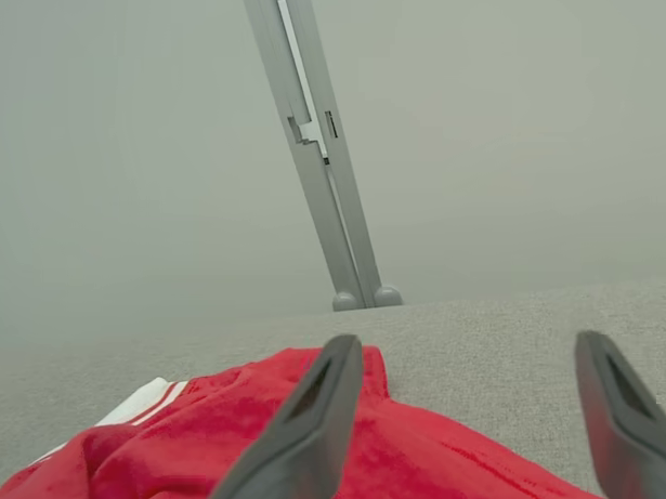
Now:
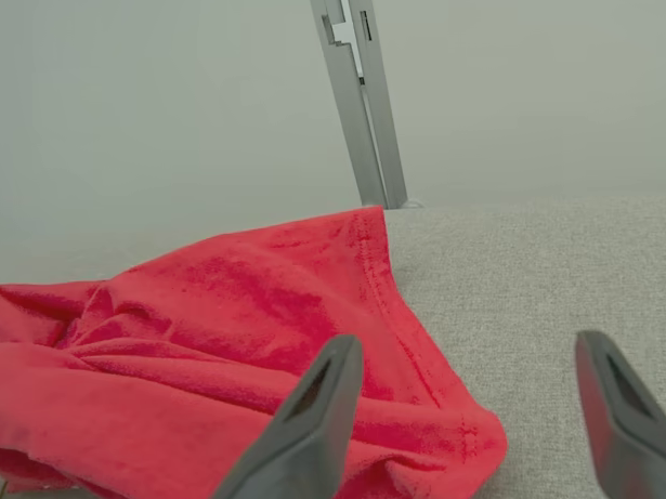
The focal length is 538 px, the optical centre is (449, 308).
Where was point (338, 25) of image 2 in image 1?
[304, 125]
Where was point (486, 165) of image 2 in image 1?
[457, 249]
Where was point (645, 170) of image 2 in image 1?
[615, 246]
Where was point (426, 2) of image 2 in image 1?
[388, 100]
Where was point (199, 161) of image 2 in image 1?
[170, 258]
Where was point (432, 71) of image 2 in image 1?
[398, 163]
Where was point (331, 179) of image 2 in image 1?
[304, 269]
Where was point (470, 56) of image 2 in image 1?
[434, 148]
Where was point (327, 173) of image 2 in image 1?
[299, 264]
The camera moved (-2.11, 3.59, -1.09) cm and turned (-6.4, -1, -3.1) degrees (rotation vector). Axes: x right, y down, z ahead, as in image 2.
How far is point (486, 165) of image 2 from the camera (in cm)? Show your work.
In image 1: (457, 249)
Lens distortion: small
Corrected for the turn = (457, 249) rotated by (6.4, 1, 3.1) degrees = (472, 188)
Disparity in y = 188 − 165 = 23 px
Pixels from centre = 188 − 308 = -120 px
Depth = (focal length × move down − pixels from centre × move ahead) ÷ disparity = (538 × 3.59 − (-120) × (-1.09)) ÷ 23 = (1931.42 − 130.8) ÷ 23 = 1800.62 ÷ 23 = 78.3 cm
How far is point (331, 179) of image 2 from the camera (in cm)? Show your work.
In image 1: (304, 269)
Lens distortion: small
Corrected for the turn = (304, 269) rotated by (6.4, 1, 3.1) degrees = (316, 201)
Disparity in y = 201 − 179 = 22 px
Pixels from centre = 201 − 308 = -107 px
Depth = (focal length × move down − pixels from centre × move ahead) ÷ disparity = (538 × 3.59 − (-107) × (-1.09)) ÷ 22 = (1931.42 − 116.63) ÷ 22 = 1814.79 ÷ 22 = 82.5 cm
